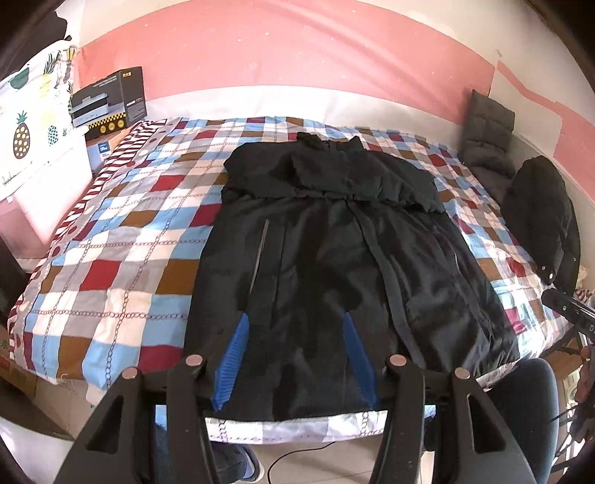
I need the actual distance from the checked bedspread near x=123, y=238 to the large black coat near x=327, y=242, not the on-screen one.
Options: 36.3 centimeters | 160.6 centimeters | 17.2 centimeters | 76.3 centimeters
Answer:
36.3 centimeters
Determine whether the spot at pixel x=133, y=363 or the checked bedspread near x=123, y=238 is closer to the camera.
Options: the checked bedspread near x=123, y=238 | the spot at pixel x=133, y=363
Answer:
the spot at pixel x=133, y=363
How much distance separates the camera from the spot at pixel x=459, y=297?
Options: 13.7 centimeters | 28.7 centimeters
Answer:
28.7 centimeters
How far does the large black coat near x=327, y=242 lie from the point of view of this shot?
Options: 18.6 centimeters | 33.4 centimeters
Answer:
33.4 centimeters
